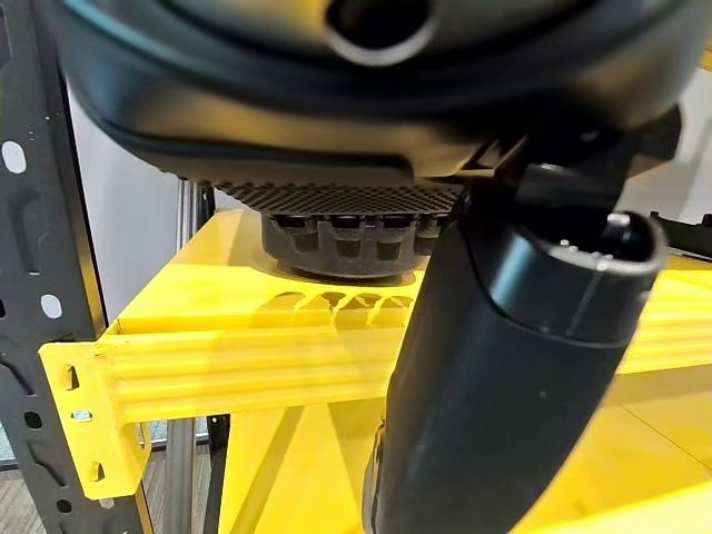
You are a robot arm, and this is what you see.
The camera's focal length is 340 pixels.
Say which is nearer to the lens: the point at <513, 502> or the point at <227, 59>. point at <227, 59>
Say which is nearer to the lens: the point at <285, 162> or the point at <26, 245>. point at <285, 162>
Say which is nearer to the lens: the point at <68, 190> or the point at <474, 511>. point at <474, 511>
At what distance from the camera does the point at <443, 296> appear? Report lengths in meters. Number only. 0.075
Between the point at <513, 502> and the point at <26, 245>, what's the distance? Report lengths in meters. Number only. 0.228
